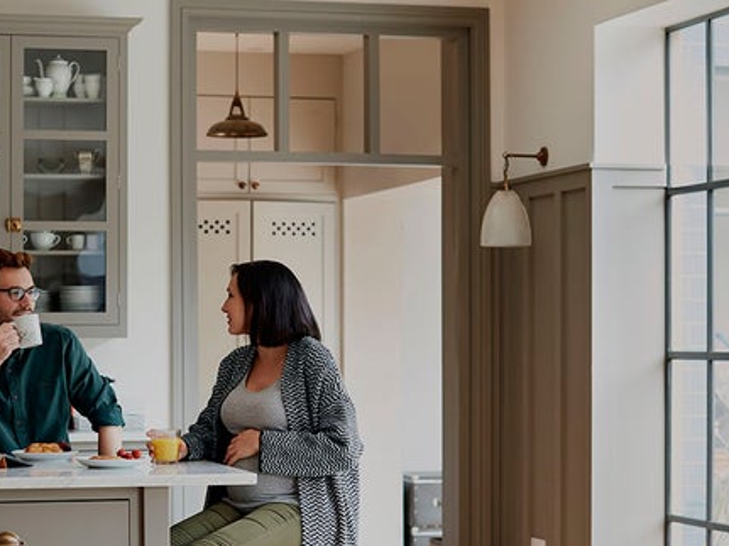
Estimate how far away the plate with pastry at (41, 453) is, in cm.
476.2
